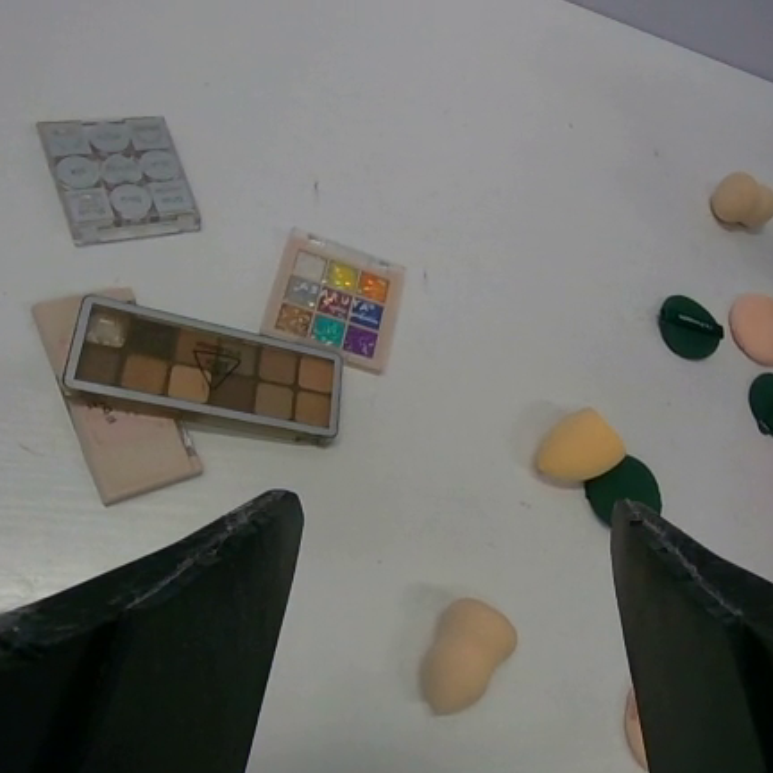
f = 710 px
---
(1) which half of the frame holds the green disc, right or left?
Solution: Right.
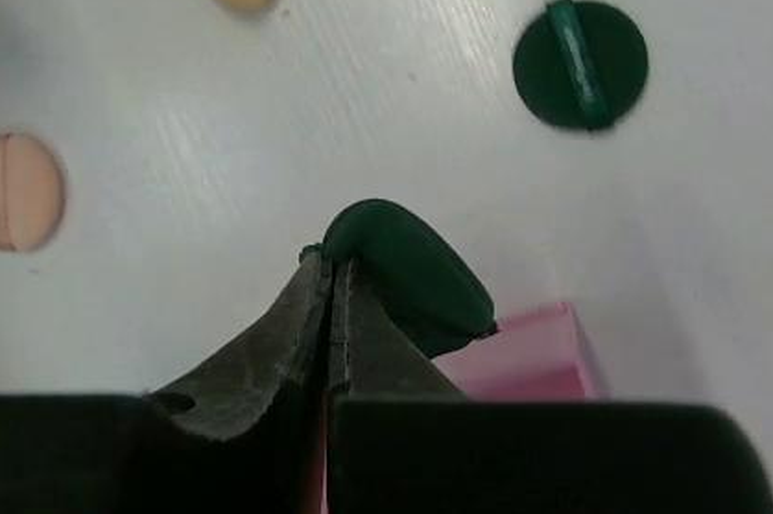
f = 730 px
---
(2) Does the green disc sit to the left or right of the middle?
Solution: Right.
